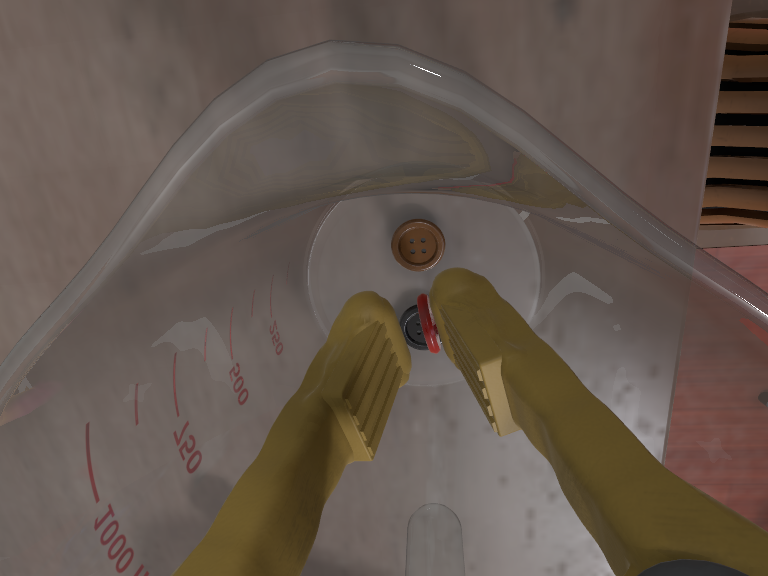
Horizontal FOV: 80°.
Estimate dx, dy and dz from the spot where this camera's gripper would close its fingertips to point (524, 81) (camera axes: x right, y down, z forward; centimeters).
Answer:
(4.0, -8.4, 2.8)

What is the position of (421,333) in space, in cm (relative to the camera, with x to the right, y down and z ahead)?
(1.6, 1.9, 19.5)

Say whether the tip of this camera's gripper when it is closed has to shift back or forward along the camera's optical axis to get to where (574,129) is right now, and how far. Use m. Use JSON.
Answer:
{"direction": "forward", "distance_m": 0.032}

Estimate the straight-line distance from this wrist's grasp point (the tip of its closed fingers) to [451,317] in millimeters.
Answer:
25

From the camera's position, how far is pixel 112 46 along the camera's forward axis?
0.172m

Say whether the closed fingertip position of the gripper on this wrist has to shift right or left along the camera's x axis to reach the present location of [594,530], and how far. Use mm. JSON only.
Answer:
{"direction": "right", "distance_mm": 22}

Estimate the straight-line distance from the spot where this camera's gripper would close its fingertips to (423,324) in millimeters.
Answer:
17

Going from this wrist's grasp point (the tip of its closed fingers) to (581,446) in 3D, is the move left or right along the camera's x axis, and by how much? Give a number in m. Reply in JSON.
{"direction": "right", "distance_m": 0.020}

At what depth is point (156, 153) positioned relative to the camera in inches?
7.27

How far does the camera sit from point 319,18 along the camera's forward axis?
0.162m

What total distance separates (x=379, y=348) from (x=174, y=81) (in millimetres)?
135

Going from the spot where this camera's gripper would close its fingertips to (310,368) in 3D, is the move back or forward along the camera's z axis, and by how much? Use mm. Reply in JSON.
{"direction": "back", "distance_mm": 21}

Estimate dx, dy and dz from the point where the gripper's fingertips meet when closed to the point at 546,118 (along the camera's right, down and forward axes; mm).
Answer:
(49, -72, 32)

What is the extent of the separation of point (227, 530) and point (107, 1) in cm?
18.6

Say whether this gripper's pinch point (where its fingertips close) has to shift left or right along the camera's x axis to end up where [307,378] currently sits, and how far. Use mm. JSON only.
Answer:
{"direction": "left", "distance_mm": 29}

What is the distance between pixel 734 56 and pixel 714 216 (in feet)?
0.748

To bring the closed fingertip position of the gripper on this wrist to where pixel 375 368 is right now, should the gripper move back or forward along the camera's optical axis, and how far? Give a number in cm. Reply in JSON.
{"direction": "back", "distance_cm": 2.0}

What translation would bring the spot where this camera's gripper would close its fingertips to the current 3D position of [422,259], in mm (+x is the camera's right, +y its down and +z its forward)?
(5, -21, 49)

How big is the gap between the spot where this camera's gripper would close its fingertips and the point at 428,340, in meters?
0.019

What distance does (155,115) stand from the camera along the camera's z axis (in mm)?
179
